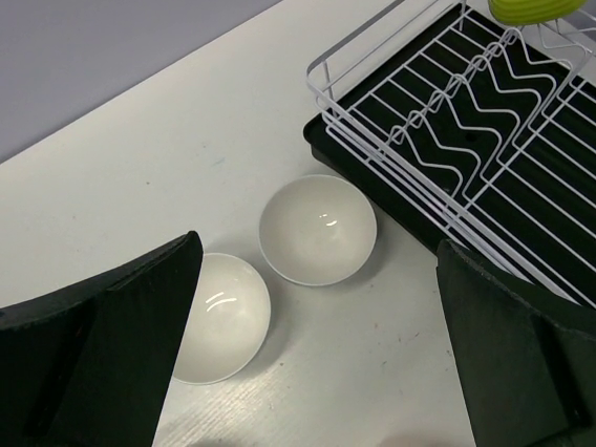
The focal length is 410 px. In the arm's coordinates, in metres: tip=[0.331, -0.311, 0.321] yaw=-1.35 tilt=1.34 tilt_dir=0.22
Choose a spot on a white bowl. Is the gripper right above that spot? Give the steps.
White bowl: at (318, 229)
Where the gripper would land: (330, 346)
Offset right in the image: about -0.015 m
Offset up in the image: about 0.119 m
Image right, in the arm's axes = (cos(yaw), sin(yaw)) = (cos(-1.35), sin(-1.35)) = (0.219, -0.976)
Image up, in the arm's axes = (-sin(yaw), cos(yaw)) = (0.976, 0.219)
Move = offset right * image right + offset up * image up = -0.015 * (0.219, -0.976) + 0.119 * (0.976, 0.219) = (0.113, 0.041) m
Target = tip + move = (0.331, -0.311) + (0.113, 0.041) = (0.444, -0.270) m
Distance to move = sqrt(0.113^2 + 0.041^2) = 0.120 m
Lined up (within 0.02 m)? 0.120 >= 0.02, so no
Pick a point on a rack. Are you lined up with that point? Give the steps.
Rack: at (511, 134)
Where the gripper would land: (330, 346)
Offset right in the image: about 0.192 m
Offset up in the image: about 0.208 m
Image right, in the arm's axes = (cos(yaw), sin(yaw)) = (cos(-1.35), sin(-1.35)) = (0.219, -0.976)
Image up, in the arm's axes = (-sin(yaw), cos(yaw)) = (0.976, 0.219)
Move = offset right * image right + offset up * image up = 0.192 * (0.219, -0.976) + 0.208 * (0.976, 0.219) = (0.245, -0.142) m
Target = tip + move = (0.331, -0.311) + (0.245, -0.142) = (0.576, -0.453) m
Distance to move = sqrt(0.245^2 + (-0.142)^2) = 0.283 m
Lined up (within 0.02 m)? 0.283 >= 0.02, so no
